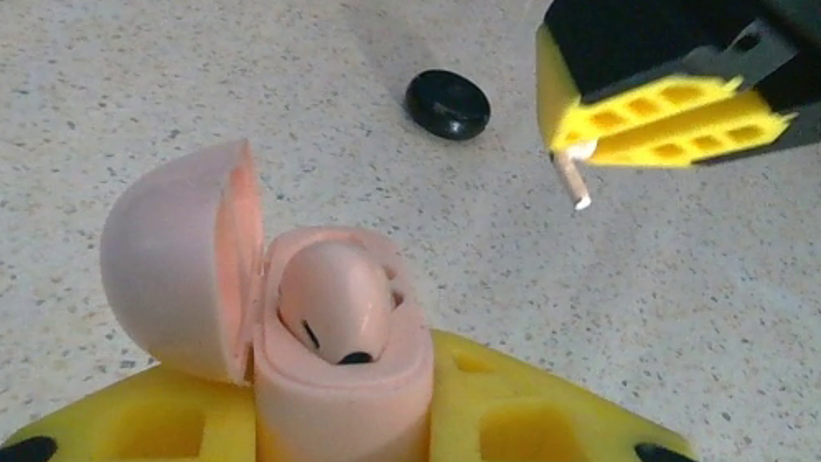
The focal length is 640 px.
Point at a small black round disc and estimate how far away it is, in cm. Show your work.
Location: (447, 103)
Endpoints: (408, 85), (486, 125)
Apparent size = √((486 − 408)² + (125 − 85)²) = 88 px
Physical size ≈ 4.8 cm
Depth = focal length × physical size / apparent size = 640 × 4.8 / 88 = 34.9 cm
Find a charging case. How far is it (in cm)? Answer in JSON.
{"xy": [342, 393], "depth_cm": 6.2}
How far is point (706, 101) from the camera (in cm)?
16.9
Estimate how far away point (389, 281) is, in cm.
8.1
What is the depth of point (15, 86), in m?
0.31
